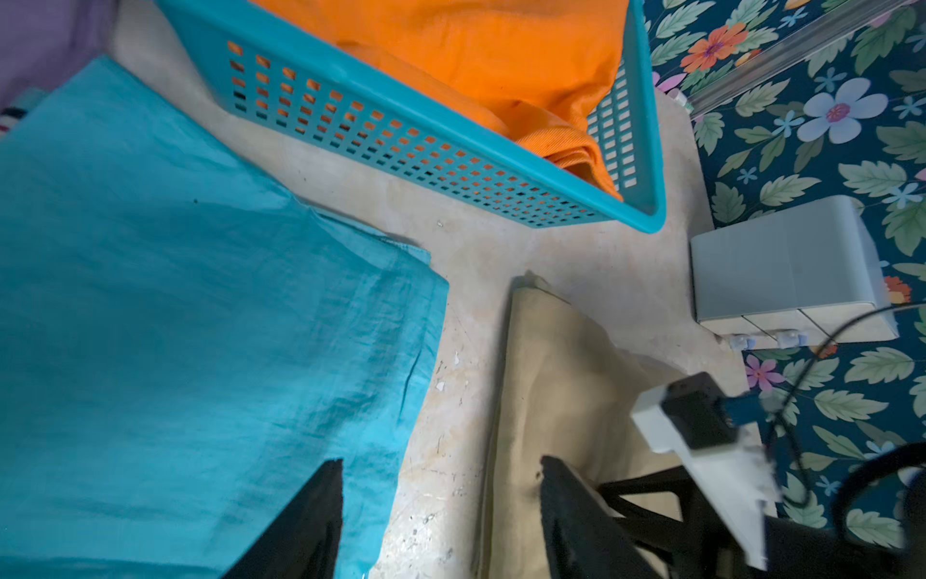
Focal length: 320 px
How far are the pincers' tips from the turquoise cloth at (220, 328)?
~135mm
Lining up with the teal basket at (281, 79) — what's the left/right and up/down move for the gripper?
78mm to the left / 101mm up
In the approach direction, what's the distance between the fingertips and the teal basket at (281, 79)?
~109mm
